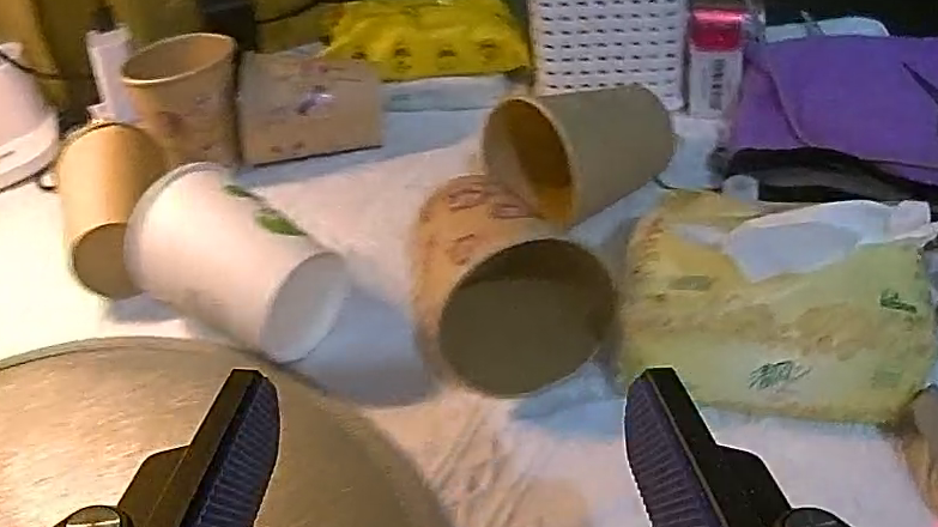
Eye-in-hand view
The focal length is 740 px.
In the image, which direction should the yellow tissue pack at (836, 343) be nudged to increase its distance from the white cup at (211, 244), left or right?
Right
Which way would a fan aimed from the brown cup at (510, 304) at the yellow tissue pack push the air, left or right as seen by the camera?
Right
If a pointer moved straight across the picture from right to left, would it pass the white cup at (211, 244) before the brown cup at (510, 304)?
No
